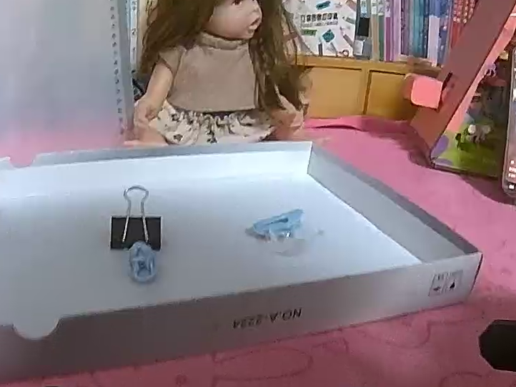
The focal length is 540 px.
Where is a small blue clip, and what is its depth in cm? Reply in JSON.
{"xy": [281, 227], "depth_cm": 36.9}
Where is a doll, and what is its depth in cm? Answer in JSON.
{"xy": [221, 75], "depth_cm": 53.2}
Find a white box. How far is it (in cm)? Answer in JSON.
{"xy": [42, 291], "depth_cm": 29.3}
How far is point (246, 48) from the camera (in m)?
0.529
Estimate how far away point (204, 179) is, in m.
0.455
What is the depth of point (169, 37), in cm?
50.6
